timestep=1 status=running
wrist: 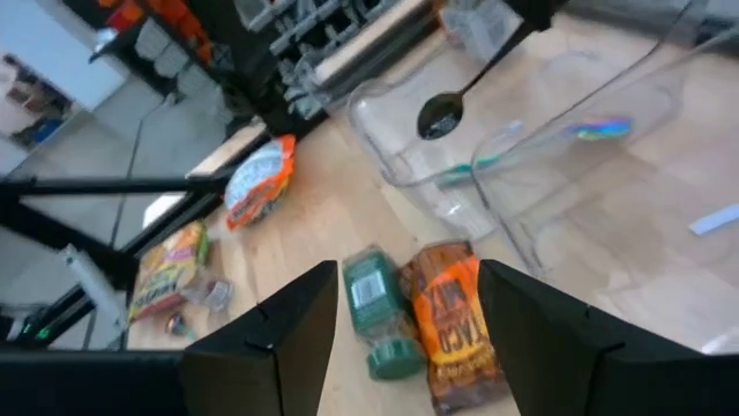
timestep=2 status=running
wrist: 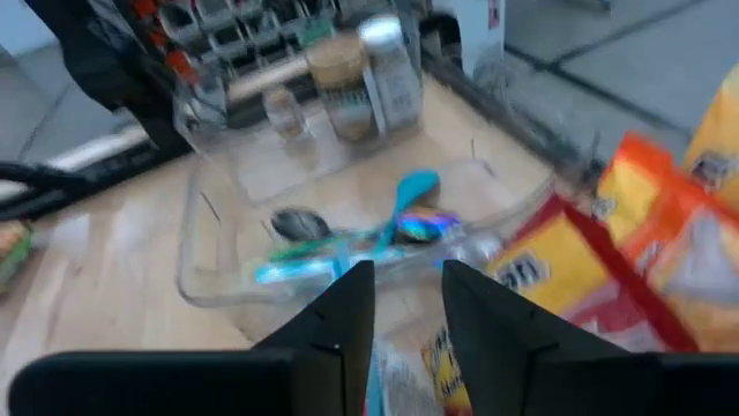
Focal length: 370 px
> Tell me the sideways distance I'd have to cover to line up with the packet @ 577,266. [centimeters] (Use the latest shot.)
8 centimeters right
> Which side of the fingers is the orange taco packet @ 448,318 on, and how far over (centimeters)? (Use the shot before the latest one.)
5 centimeters right
